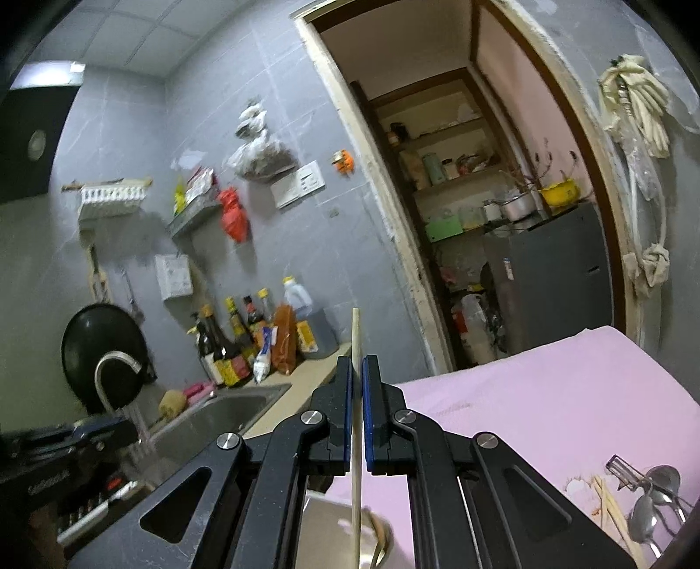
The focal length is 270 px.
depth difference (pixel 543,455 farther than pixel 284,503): 5.7 inches
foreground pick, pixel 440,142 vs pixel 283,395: Pixel 283,395
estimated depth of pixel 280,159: 27.0 inches
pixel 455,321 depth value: 60.4 inches
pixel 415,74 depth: 57.9 inches
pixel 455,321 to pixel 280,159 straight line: 51.4 inches
